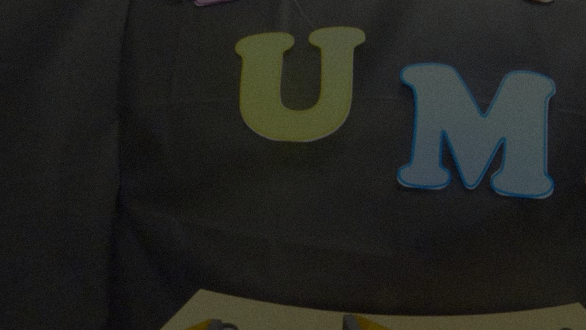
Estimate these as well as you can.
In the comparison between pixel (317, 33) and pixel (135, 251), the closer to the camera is pixel (317, 33).
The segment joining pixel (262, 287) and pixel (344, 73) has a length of twenty-eight inches.
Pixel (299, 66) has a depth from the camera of thirty inches.
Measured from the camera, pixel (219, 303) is twenty-nine inches away.
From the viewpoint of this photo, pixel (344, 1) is twenty-eight inches away.
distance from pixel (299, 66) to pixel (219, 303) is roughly thirty inches
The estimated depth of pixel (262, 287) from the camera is thirty-two inches.
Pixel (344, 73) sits twenty-eight inches from the camera.
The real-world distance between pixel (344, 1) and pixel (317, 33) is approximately six inches.
